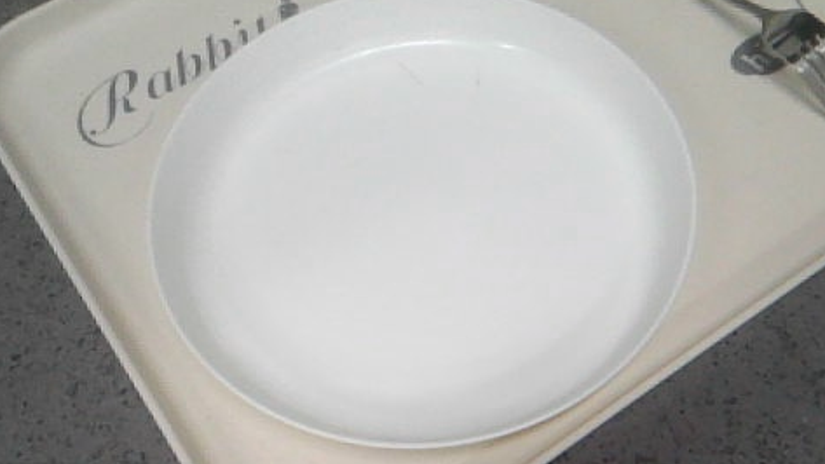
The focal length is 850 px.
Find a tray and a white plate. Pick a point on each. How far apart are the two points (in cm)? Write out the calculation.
Tray: pixel (79, 88), depth ~ 34.1 cm
White plate: pixel (424, 197), depth ~ 31.2 cm
Difference in the image plane ~ 14.6 cm
Depth difference = 34.1 - 31.2 = 2.9 cm
Distance = sqrt(difference in the image plane**2 + depth difference**2) = sqrt(14.6**2 + 2.9**2) = 14.9 cm
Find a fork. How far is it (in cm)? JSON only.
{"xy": [797, 37], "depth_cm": 32.2}
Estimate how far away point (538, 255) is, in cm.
30.0
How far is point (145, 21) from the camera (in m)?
0.35
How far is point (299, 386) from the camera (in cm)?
28.1
